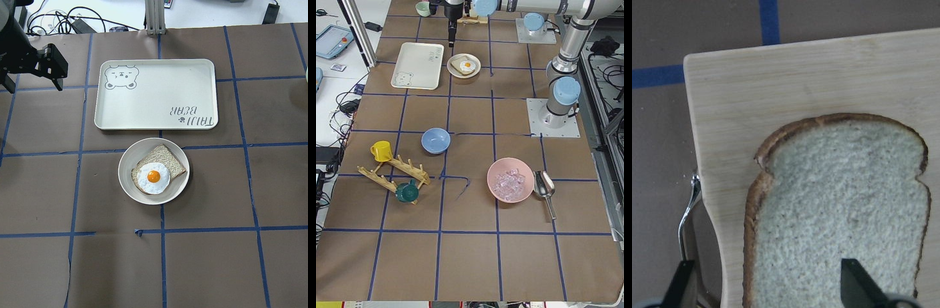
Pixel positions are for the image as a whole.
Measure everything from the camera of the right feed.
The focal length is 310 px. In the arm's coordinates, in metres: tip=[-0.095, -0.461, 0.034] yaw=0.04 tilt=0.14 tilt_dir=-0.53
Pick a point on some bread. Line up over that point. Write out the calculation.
Bread: pixel (843, 220)
Spot straight below the gripper: (762, 259)
Error right in the image: about 0.046 m
Error up in the image: about 0.019 m
Image right, in the arm's axes = (cos(yaw), sin(yaw)) = (cos(0.04), sin(0.04)) = (0.999, 0.040)
Image up, in the arm's axes = (-sin(yaw), cos(yaw)) = (-0.040, 0.999)
Move = error right * image right + error up * image up = 0.046 * (0.999, 0.040) + 0.019 * (-0.040, 0.999) = (0.045, 0.021) m
Goal = tip + move = (-0.095, -0.461) + (0.045, 0.021) = (-0.050, -0.440) m
Distance to move = sqrt(0.045^2 + 0.021^2) = 0.050 m
Lined up to begin with (within 0.02 m)? 0.050 >= 0.02, so no
